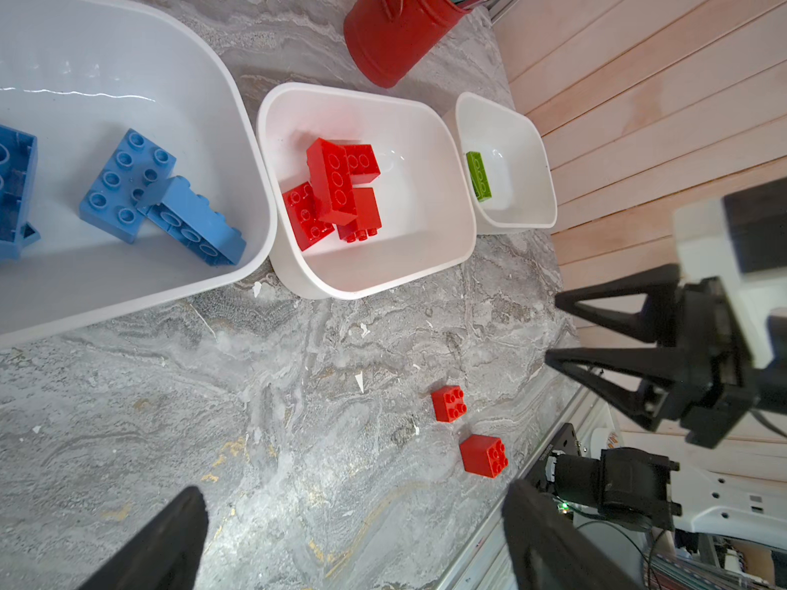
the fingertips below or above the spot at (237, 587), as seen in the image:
above
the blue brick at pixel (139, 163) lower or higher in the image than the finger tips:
higher
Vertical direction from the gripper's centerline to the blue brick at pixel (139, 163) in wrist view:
up
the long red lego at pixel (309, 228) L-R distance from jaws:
left 1.6 inches
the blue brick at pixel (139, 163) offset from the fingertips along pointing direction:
7.1 inches
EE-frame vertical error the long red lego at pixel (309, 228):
up 0.5 inches
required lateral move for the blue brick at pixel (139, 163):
left
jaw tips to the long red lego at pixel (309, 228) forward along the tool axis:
9.1 inches
